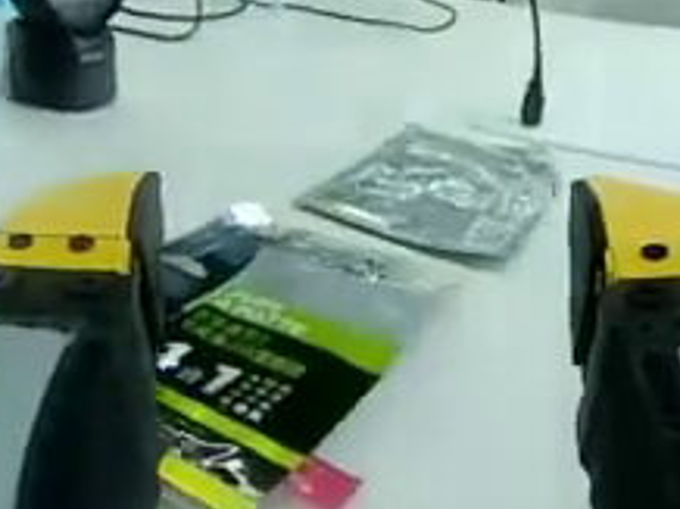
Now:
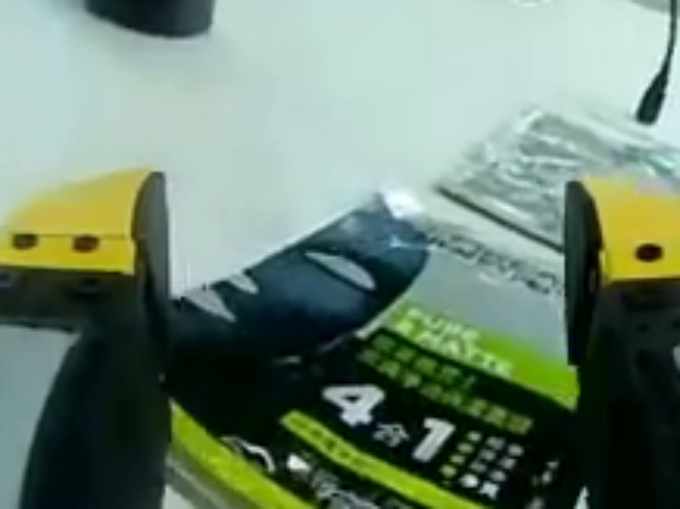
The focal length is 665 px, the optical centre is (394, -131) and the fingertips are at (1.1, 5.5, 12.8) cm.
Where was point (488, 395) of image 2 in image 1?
[278, 348]
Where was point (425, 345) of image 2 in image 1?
[238, 314]
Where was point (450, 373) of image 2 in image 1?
[251, 333]
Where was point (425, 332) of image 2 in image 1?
[241, 306]
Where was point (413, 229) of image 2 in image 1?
[253, 233]
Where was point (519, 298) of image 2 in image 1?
[332, 280]
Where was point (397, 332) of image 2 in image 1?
[217, 307]
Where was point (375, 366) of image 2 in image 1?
[192, 330]
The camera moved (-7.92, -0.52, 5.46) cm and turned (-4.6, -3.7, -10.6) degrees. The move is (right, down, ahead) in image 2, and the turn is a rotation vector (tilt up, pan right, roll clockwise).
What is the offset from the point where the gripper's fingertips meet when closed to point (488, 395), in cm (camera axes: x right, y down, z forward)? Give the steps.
Same point in image 1: (278, 348)
Lens distortion: too large to triangulate
Depth by eye ≈ 13.5 cm
Right of the camera ≈ 2.5 cm
Down from the camera ≈ 14.0 cm
Offset = (right, down, depth) − fingertips = (2.5, 14.0, 13.5) − (1.1, 5.5, 12.8) = (1.4, 8.5, 0.7) cm
Would the fingertips close on that exact spot? no
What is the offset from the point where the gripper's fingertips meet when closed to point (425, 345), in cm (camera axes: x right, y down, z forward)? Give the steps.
Same point in image 1: (238, 314)
Lens distortion: too large to triangulate
Depth by eye ≈ 15.5 cm
Right of the camera ≈ 0.9 cm
Down from the camera ≈ 13.7 cm
Offset = (right, down, depth) − fingertips = (0.9, 13.7, 15.5) − (1.1, 5.5, 12.8) = (-0.2, 8.2, 2.7) cm
Would the fingertips close on that exact spot? no
